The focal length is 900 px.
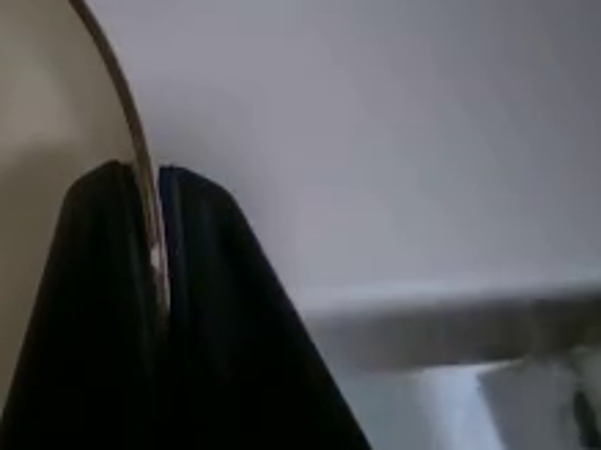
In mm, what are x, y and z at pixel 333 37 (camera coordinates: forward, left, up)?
(207, -6, 41)

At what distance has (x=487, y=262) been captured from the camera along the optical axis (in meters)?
0.197

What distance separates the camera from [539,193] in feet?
0.660

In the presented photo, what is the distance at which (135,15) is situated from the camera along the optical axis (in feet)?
0.674

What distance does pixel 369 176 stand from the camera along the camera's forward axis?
20.0cm

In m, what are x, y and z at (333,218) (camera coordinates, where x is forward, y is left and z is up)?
(0.197, -0.006, 0.001)

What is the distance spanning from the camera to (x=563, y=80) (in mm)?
207

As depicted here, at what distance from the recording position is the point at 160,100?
0.659 ft

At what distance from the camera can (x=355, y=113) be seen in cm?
20.3

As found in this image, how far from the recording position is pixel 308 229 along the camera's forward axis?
19.6cm

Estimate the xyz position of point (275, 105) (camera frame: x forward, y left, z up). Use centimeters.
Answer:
(20.2, 0.6, 2.6)

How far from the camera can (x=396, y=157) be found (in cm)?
20.1
